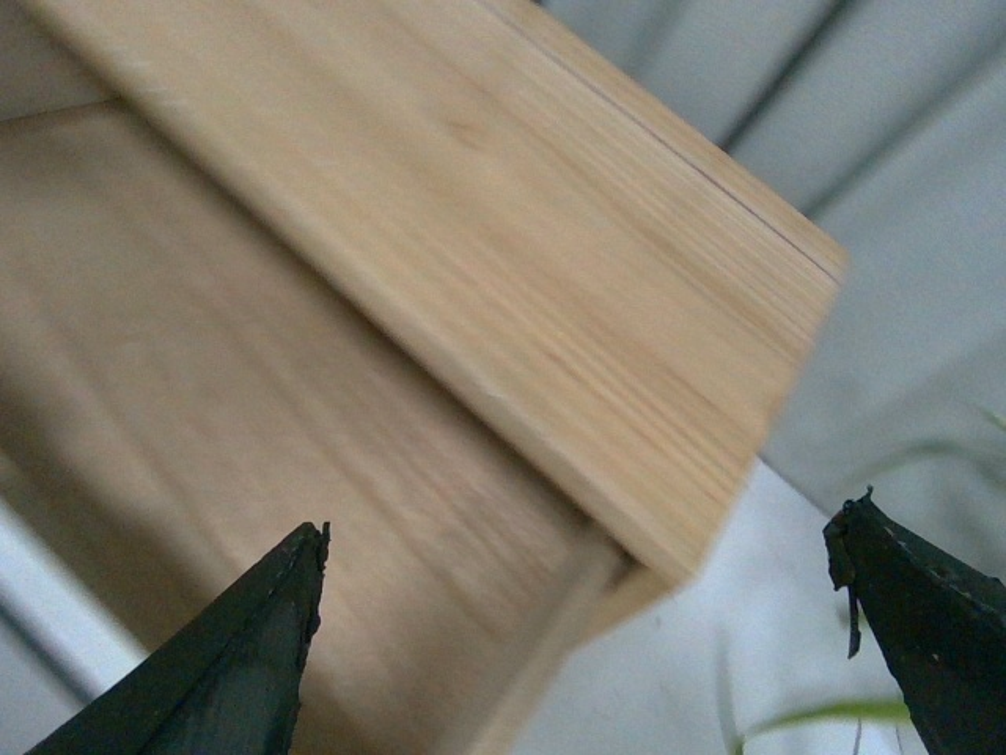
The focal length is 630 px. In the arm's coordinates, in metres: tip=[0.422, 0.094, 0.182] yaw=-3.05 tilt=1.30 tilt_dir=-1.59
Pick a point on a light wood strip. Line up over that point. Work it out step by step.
Light wood strip: pixel (582, 266)
Where the gripper would land: (446, 639)
Offset right in the image ≈ 0.039 m
Offset up in the image ≈ 0.144 m
Image right, in the arm's axes = (cos(yaw), sin(yaw)) = (cos(-3.05), sin(-3.05)) = (-0.996, -0.091)
Image up, in the arm's axes = (-sin(yaw), cos(yaw)) = (0.091, -0.996)
Move = offset right · image right + offset up · image up = 0.039 · (-0.996, -0.091) + 0.144 · (0.091, -0.996) = (-0.026, -0.147) m
Goal = tip + move = (0.422, 0.094) + (-0.026, -0.147) = (0.396, -0.053) m
Length of the move = √((-0.026)² + (-0.147)²) = 0.149 m
Already lined up (within 0.02 m)? 0.149 ≥ 0.02, so no
